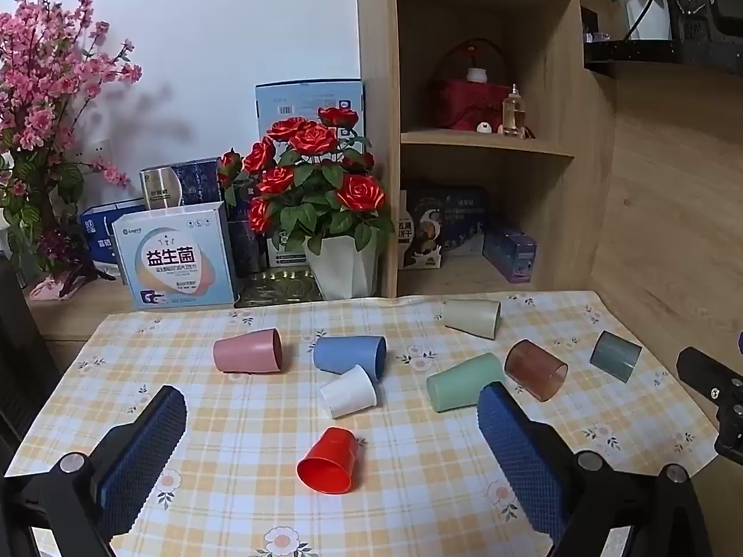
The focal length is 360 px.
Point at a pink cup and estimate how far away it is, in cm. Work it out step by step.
Position in the image: (255, 352)
Opposite edges: (245, 334), (250, 373)
Apparent size = sqrt((250 - 245)^2 + (373 - 334)^2) = 39 px
Physical size ≈ 6.4 cm
Depth = focal length * physical size / apparent size = 360 * 6.4 / 39 = 59.1 cm
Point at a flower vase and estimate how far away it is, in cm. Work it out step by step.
Position in the image: (346, 272)
Opposite edges: (312, 270), (376, 264)
Apparent size = sqrt((376 - 312)^2 + (270 - 264)^2) = 64 px
Physical size ≈ 13.3 cm
Depth = focal length * physical size / apparent size = 360 * 13.3 / 64 = 74.8 cm
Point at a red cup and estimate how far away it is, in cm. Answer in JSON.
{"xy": [326, 468], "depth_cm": 39.8}
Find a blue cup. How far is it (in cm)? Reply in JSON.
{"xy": [333, 354], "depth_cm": 54.8}
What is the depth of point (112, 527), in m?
0.059
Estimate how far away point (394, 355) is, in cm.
61.1
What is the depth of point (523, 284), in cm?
85.9
